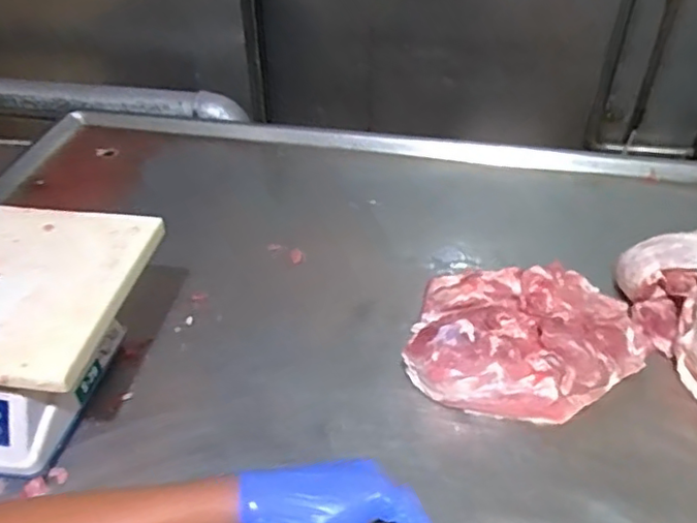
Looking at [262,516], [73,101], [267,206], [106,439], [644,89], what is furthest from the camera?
[644,89]

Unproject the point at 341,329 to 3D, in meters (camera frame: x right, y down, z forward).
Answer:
(-0.011, 0.105, 0.989)

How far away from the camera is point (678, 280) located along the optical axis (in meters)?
0.973

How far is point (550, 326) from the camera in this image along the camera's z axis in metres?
0.880

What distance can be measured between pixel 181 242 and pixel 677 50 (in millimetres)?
1637

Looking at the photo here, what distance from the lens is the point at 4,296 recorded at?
807 mm

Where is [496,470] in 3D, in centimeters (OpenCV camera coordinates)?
(18.6, 26.5, 80.4)

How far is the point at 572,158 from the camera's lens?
4.392 ft

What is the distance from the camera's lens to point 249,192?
135.9cm

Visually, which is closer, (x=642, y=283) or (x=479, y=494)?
(x=479, y=494)

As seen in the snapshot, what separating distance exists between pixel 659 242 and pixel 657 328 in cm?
13.2

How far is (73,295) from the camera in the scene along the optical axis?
79.6 cm

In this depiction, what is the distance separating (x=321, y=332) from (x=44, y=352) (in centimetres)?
40.2

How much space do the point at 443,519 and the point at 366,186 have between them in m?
0.740

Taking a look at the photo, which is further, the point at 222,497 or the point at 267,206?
the point at 267,206

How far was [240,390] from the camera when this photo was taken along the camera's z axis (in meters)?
0.929

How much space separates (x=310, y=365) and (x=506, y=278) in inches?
12.75

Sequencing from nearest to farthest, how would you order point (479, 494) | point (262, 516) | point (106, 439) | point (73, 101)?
point (262, 516) → point (479, 494) → point (106, 439) → point (73, 101)

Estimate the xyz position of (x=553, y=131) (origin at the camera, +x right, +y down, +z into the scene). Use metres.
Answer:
(0.693, -0.435, 2.206)

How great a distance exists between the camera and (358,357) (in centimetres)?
94.2

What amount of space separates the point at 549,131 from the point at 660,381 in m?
1.446

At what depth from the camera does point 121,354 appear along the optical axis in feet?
3.108

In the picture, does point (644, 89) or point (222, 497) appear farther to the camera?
point (644, 89)
